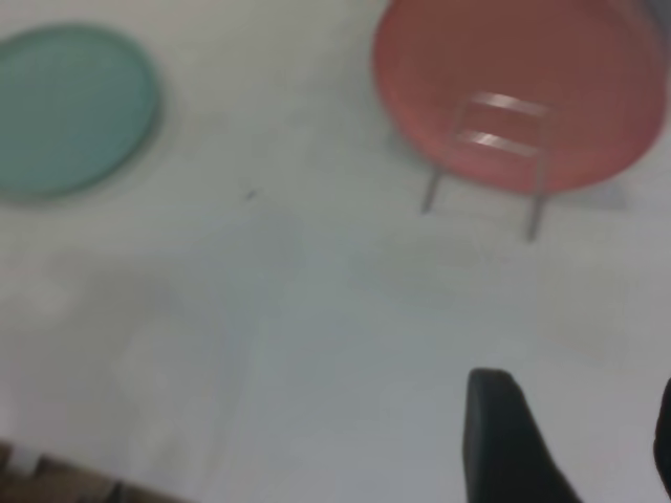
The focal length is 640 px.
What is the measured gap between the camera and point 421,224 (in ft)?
1.69

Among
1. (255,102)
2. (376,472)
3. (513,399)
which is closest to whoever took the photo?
(513,399)

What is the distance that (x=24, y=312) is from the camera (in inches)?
20.16

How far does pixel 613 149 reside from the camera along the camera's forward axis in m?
0.47

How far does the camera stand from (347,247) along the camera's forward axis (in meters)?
0.51

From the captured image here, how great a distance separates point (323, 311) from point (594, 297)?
201 mm

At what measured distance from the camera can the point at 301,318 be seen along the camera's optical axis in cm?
48.6

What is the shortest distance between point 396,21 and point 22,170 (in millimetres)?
352

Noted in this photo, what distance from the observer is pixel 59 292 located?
1.700ft

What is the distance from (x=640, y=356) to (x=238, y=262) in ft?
1.00

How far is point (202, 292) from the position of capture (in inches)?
19.89

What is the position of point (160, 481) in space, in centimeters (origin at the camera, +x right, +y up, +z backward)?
(-11.5, -15.4, -43.9)

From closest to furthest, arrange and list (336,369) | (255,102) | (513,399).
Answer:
(513,399), (336,369), (255,102)

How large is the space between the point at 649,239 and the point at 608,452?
6.69 inches

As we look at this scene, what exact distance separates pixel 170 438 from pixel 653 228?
393 millimetres

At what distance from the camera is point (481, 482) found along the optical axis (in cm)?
8.8

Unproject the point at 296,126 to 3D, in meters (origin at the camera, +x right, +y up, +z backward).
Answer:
(-0.031, 0.119, -0.579)

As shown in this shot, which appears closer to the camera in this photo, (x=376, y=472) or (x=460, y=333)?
(x=376, y=472)

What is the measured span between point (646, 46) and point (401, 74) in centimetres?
17.3

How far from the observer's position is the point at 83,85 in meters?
0.62

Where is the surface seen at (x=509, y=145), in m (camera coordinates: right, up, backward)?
(0.143, 0.089, -0.512)

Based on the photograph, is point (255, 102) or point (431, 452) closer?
point (431, 452)

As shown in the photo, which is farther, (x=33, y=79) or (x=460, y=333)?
(x=33, y=79)
